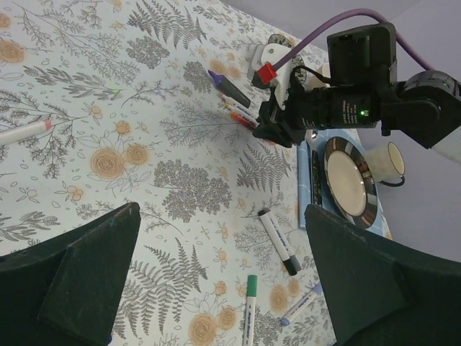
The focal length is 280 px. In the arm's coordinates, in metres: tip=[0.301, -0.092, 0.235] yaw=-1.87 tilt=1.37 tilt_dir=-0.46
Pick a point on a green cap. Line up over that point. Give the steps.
Green cap: pixel (252, 284)
Where the gripper would land: (100, 258)
Error right in the picture ~ 0.216 m
Error up in the picture ~ -0.015 m
Picture right, in the arm's axes = (cos(yaw), sin(yaw)) = (cos(-1.87), sin(-1.87)) = (-0.295, -0.956)
Picture up, in the arm's axes = (-sin(yaw), cos(yaw)) = (0.956, -0.295)
Move = error right * picture right + error up * picture up = 0.216 * (-0.295, -0.956) + (-0.015) * (0.956, -0.295) = (-0.078, -0.202) m
Target = tip + move = (0.301, -0.092) + (-0.078, -0.202) = (0.223, -0.294) m
Distance to move = sqrt((-0.078)**2 + (-0.202)**2) = 0.217 m
Lined up to begin with (within 0.02 m)? 0.217 >= 0.02, so no
